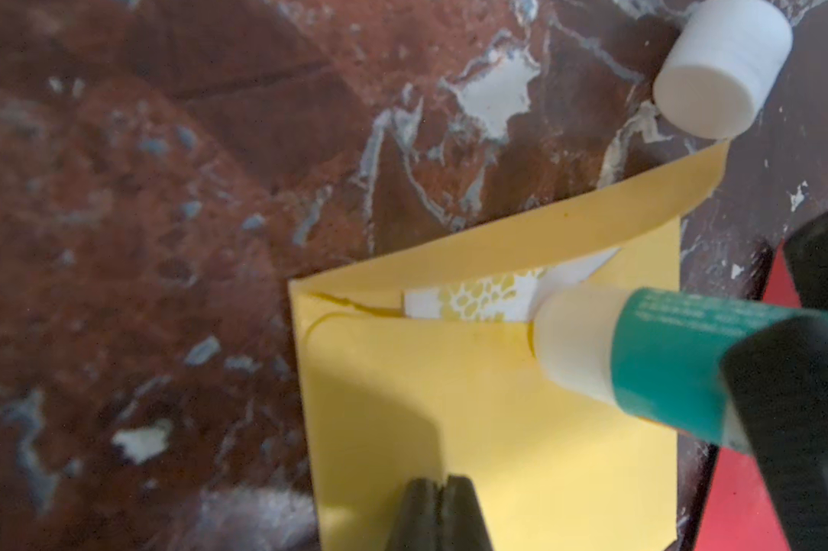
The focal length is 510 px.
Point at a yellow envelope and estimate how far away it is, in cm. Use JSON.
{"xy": [429, 398], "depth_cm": 9.5}
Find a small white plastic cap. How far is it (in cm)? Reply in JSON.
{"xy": [729, 52], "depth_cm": 11.3}
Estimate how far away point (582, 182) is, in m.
0.118
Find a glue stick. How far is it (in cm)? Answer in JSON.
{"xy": [628, 347], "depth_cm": 9.2}
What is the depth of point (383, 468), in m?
0.091
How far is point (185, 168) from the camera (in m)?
0.068
